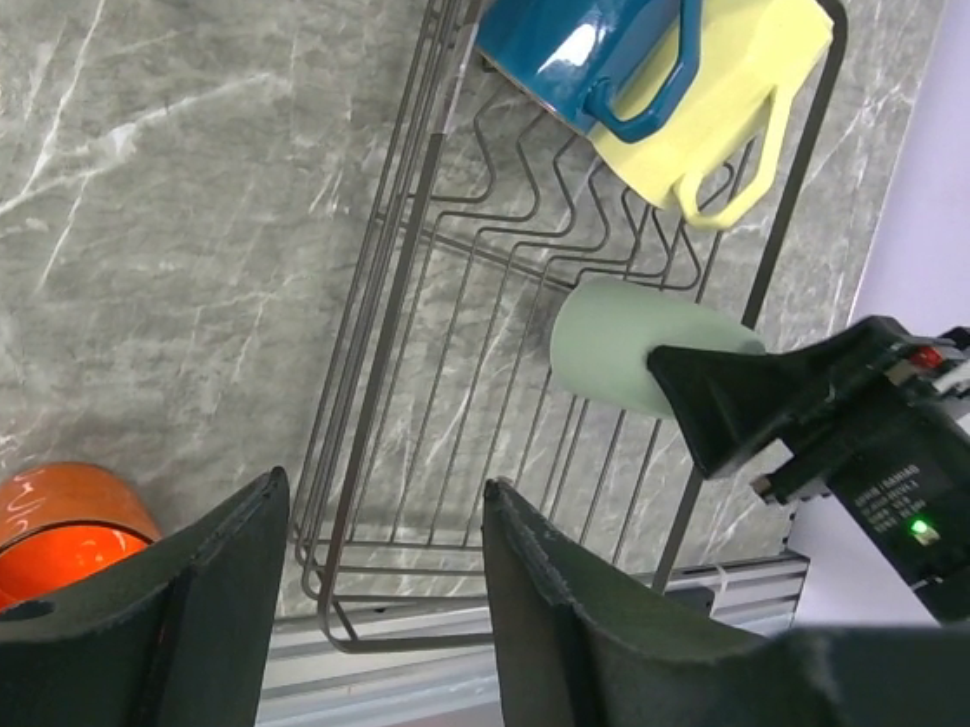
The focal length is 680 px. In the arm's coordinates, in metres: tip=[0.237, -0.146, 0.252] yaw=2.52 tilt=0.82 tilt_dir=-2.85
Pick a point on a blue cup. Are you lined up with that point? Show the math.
Blue cup: pixel (571, 45)
Spot straight below the gripper: (144, 340)
Error right in the image ≈ 0.172 m
Error up in the image ≈ 0.137 m
Image right, in the arm's axes = (cos(yaw), sin(yaw)) = (cos(2.52), sin(2.52)) = (-0.813, 0.582)
Image up, in the arm's axes = (-sin(yaw), cos(yaw)) = (-0.582, -0.813)
Move = error right × image right + error up × image up = 0.172 × (-0.813, 0.582) + 0.137 × (-0.582, -0.813) = (-0.220, -0.011) m
Target = tip + move = (0.237, -0.146) + (-0.220, -0.011) = (0.017, -0.157) m
Length of the move = √((-0.220)² + (-0.011)²) = 0.220 m
Lined up (within 0.02 m)? 0.220 ≥ 0.02, so no
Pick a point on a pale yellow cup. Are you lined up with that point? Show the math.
Pale yellow cup: pixel (767, 37)
Spot straight below the gripper: (144, 340)
Error right in the image ≈ 0.261 m
Error up in the image ≈ 0.145 m
Image right, in the arm's axes = (cos(yaw), sin(yaw)) = (cos(2.52), sin(2.52)) = (-0.813, 0.582)
Image up, in the arm's axes = (-sin(yaw), cos(yaw)) = (-0.582, -0.813)
Move = error right × image right + error up × image up = 0.261 × (-0.813, 0.582) + 0.145 × (-0.582, -0.813) = (-0.297, 0.034) m
Target = tip + move = (0.237, -0.146) + (-0.297, 0.034) = (-0.060, -0.112) m
Length of the move = √((-0.297)² + 0.034²) = 0.299 m
Lined up (within 0.02 m)? 0.299 ≥ 0.02, so no
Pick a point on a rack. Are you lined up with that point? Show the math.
Rack: pixel (497, 207)
Spot straight below the gripper: (144, 340)
Error right in the image ≈ 0.222 m
Error up in the image ≈ 0.070 m
Image right, in the arm's axes = (cos(yaw), sin(yaw)) = (cos(2.52), sin(2.52)) = (-0.813, 0.582)
Image up, in the arm's axes = (-sin(yaw), cos(yaw)) = (-0.582, -0.813)
Move = error right × image right + error up × image up = 0.222 × (-0.813, 0.582) + 0.070 × (-0.582, -0.813) = (-0.221, 0.072) m
Target = tip + move = (0.237, -0.146) + (-0.221, 0.072) = (0.016, -0.074) m
Length of the move = √((-0.221)² + 0.072²) = 0.232 m
Lined up (within 0.02 m)? 0.232 ≥ 0.02, so no
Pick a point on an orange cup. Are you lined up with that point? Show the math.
Orange cup: pixel (58, 523)
Spot straight below the gripper: (144, 340)
Error right in the image ≈ -0.055 m
Error up in the image ≈ -0.058 m
Image right, in the arm's axes = (cos(yaw), sin(yaw)) = (cos(2.52), sin(2.52)) = (-0.813, 0.582)
Image up, in the arm's axes = (-sin(yaw), cos(yaw)) = (-0.582, -0.813)
Move = error right × image right + error up × image up = -0.055 × (-0.813, 0.582) + (-0.058) × (-0.582, -0.813) = (0.078, 0.015) m
Target = tip + move = (0.237, -0.146) + (0.078, 0.015) = (0.315, -0.131) m
Length of the move = √(0.078² + 0.015²) = 0.079 m
Lined up (within 0.02 m)? 0.079 ≥ 0.02, so no
